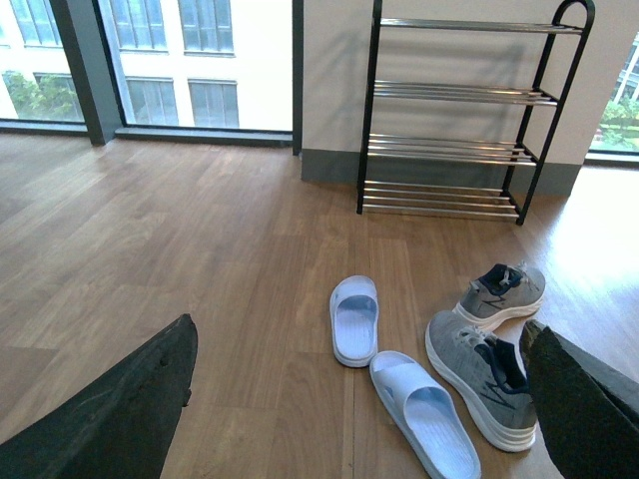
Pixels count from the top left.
The camera sees the spot at (386, 364) at a depth of 672 mm.
The camera sees the spot at (239, 168) at a depth of 1508 mm.
The z-distance from the camera to the spot at (481, 84) is 1165 mm.
The actual distance between the spot at (114, 155) and the spot at (183, 144) is close to 283 mm.
